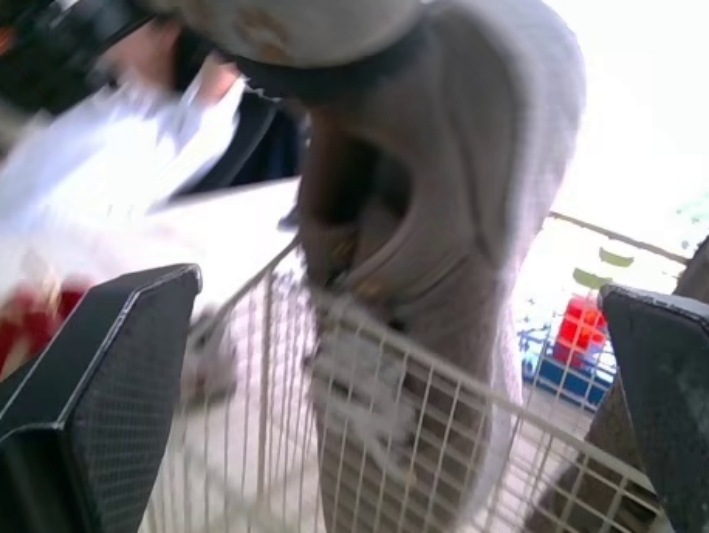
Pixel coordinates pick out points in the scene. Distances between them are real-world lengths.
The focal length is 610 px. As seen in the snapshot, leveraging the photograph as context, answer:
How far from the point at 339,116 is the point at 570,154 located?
95 mm

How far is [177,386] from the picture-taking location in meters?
0.09

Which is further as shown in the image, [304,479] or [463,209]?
[304,479]

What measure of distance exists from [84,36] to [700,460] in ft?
0.70

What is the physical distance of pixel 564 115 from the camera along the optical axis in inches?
8.77

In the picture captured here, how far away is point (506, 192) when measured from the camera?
0.22m

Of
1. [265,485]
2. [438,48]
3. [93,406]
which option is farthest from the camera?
[265,485]

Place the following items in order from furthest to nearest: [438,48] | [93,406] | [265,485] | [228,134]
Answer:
[228,134]
[265,485]
[438,48]
[93,406]

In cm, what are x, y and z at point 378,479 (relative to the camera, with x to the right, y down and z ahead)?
(1.1, 9.6, 27.3)

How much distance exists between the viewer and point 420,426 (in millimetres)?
252

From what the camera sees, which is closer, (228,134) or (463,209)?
(463,209)

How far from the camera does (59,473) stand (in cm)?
6.1

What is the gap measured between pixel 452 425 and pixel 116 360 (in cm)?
19.8

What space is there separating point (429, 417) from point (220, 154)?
0.91 meters

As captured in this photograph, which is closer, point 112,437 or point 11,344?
point 112,437

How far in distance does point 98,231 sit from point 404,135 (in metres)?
0.63

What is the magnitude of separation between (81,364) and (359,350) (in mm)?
189

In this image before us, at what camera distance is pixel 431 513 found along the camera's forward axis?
268mm

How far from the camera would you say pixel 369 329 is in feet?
0.79

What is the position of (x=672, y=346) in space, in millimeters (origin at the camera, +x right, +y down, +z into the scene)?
(43, 11, 82)

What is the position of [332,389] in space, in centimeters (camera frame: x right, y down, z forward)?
(-1.0, 5.5, 27.1)

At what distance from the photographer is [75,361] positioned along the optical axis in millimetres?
66

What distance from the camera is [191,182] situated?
1.05m
